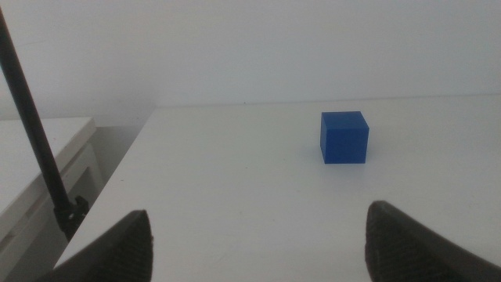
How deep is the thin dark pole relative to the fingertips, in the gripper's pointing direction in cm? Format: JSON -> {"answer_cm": 29.6}
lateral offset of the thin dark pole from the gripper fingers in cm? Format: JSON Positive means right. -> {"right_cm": -25.6}
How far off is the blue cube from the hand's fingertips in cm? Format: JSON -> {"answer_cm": 34.5}
